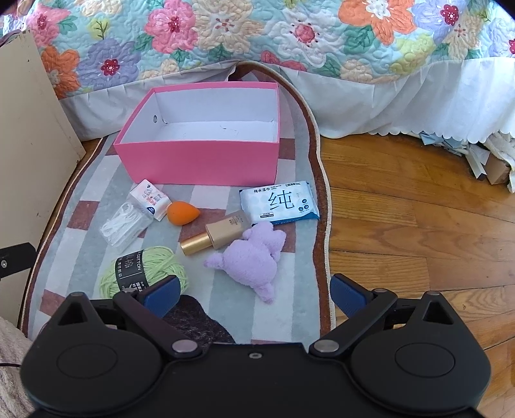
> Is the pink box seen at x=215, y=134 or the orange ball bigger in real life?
The pink box.
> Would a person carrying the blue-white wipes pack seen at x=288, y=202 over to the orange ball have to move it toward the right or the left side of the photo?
Left.
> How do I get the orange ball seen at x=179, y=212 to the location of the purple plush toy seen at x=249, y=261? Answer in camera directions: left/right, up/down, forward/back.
11.0 cm right, 6.8 cm down, 4.7 cm back.
